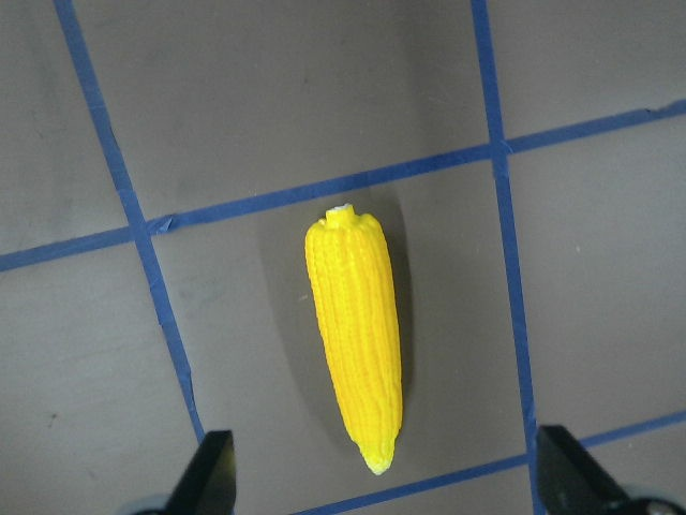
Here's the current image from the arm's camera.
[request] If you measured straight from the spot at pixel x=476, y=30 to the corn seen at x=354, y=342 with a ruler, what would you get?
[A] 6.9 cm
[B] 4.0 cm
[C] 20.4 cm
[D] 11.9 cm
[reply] [C] 20.4 cm
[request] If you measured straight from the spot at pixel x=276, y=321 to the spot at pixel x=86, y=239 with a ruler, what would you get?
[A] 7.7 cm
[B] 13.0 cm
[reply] [B] 13.0 cm
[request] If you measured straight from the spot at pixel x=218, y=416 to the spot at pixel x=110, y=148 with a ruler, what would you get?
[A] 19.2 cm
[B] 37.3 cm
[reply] [A] 19.2 cm
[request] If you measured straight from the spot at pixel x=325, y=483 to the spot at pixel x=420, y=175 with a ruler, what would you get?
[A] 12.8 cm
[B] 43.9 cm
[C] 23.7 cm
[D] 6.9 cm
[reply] [C] 23.7 cm
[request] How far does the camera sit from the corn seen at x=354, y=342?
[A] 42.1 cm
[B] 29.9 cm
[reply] [B] 29.9 cm
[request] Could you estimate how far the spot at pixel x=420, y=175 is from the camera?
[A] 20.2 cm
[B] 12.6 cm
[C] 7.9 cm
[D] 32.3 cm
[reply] [D] 32.3 cm
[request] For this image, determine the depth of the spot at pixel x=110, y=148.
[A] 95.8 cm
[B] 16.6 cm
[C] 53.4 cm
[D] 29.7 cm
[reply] [D] 29.7 cm
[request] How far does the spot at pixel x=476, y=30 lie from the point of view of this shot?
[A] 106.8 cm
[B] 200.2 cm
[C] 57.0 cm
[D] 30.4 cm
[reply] [D] 30.4 cm
